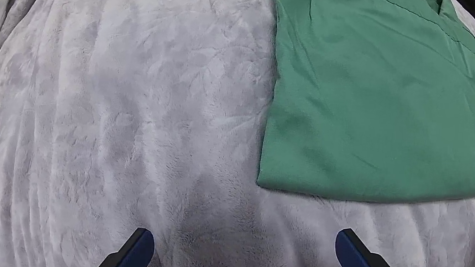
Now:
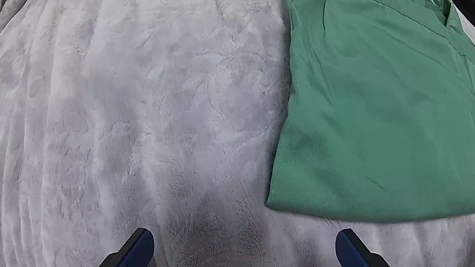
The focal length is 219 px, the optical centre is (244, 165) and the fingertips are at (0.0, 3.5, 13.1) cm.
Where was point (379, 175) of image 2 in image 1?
[368, 154]
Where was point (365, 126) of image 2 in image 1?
[352, 108]
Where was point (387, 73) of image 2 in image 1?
[375, 58]
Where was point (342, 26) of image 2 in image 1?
[328, 16]
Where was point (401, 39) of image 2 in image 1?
[390, 26]
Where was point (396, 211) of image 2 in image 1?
[388, 191]
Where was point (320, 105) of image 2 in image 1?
[306, 88]
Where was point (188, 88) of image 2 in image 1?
[185, 80]
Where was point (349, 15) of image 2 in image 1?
[337, 6]
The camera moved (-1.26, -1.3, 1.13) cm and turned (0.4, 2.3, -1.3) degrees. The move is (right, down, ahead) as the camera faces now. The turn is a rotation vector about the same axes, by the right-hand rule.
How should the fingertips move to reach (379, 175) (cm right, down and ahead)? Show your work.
Match in image 1: (368, 154)
Lens distortion: too large to triangulate
Depth: about 14.5 cm
Right of the camera: about 10.4 cm
Down from the camera: about 0.7 cm
Offset = (right, down, depth) - fingertips = (10.4, 0.7, 14.5) - (0.0, 3.5, 13.1) = (10.4, -2.8, 1.4) cm
Would the fingertips close on that exact spot? no
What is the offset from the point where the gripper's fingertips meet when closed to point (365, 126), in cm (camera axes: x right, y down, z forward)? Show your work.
Match in image 1: (352, 108)
Lens distortion: too large to triangulate
Depth: about 15.1 cm
Right of the camera: about 9.5 cm
Down from the camera: about -3.1 cm
Offset = (right, down, depth) - fingertips = (9.5, -3.1, 15.1) - (0.0, 3.5, 13.1) = (9.5, -6.6, 2.0) cm
Would the fingertips close on that exact spot? no
